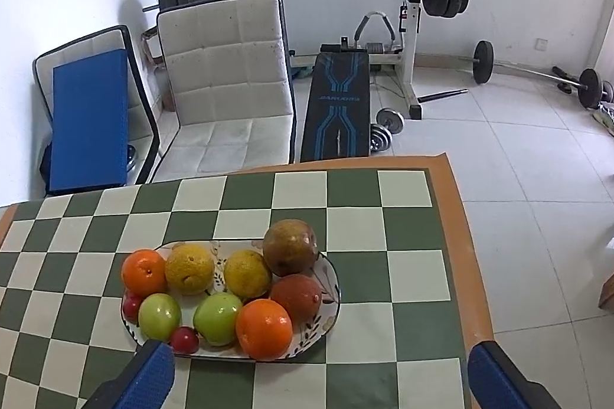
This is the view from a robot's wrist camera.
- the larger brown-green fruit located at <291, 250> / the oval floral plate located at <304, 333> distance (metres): 0.10
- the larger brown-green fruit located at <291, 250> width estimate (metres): 0.06
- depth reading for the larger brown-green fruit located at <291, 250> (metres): 0.40
